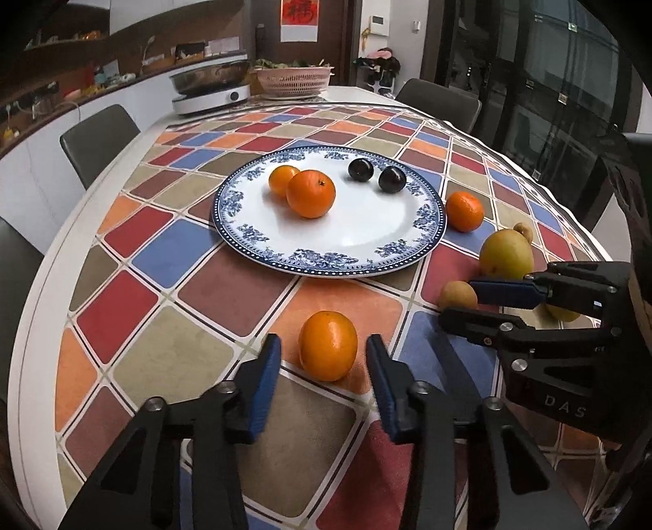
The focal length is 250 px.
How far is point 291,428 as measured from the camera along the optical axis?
0.108 m

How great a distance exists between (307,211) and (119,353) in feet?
0.581

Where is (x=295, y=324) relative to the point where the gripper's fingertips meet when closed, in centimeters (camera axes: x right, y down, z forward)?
(-1.6, -0.7, 1.7)

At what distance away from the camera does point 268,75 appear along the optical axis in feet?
1.712

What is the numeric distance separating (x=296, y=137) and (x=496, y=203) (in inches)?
12.50

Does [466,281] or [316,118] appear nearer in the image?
[466,281]

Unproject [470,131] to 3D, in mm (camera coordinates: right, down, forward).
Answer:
(436, -432, 558)

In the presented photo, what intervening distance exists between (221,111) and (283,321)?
2.236ft

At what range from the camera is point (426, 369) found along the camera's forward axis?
130 millimetres

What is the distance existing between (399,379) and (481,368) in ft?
0.291

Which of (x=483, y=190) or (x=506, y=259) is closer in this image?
(x=506, y=259)

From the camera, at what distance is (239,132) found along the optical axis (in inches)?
15.21

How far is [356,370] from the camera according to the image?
0.426 ft

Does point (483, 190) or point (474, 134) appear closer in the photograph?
point (483, 190)

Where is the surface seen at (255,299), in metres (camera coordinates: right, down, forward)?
(-0.044, 0.015, 0.158)

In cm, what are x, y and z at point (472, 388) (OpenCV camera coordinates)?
(8.9, 6.7, 12.0)

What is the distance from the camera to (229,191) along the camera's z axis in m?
0.220

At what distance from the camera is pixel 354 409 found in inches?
4.55

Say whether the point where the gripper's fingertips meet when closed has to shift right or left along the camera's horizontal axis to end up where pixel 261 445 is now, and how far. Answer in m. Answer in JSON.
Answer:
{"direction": "left", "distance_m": 0.031}

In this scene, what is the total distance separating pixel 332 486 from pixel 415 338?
9.8 cm

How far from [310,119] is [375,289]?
430 mm

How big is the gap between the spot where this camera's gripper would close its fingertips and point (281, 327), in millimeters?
29

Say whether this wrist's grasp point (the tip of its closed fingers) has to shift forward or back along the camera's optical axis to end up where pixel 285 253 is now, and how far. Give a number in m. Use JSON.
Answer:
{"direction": "forward", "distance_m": 0.039}

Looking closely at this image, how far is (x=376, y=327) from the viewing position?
148mm

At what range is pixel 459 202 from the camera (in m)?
0.197

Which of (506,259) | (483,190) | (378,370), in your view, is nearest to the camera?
(378,370)

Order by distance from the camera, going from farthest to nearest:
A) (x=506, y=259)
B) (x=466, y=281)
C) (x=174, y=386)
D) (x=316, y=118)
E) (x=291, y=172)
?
1. (x=316, y=118)
2. (x=291, y=172)
3. (x=466, y=281)
4. (x=506, y=259)
5. (x=174, y=386)
